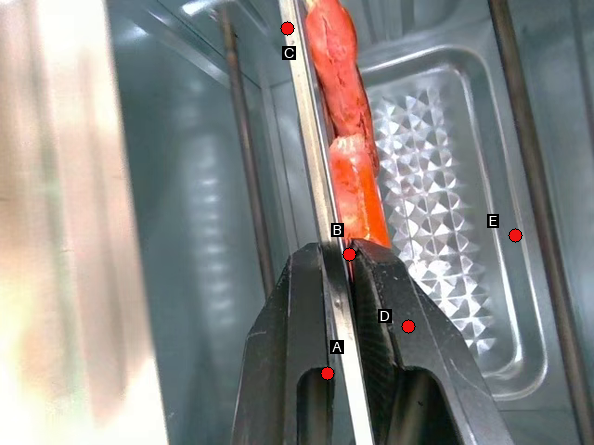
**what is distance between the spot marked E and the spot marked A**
~26.6 cm

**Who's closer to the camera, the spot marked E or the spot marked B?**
the spot marked B

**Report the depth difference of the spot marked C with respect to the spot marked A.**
~4.1 cm

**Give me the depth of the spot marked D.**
~6.4 cm

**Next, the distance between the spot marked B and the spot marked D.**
~3.1 cm

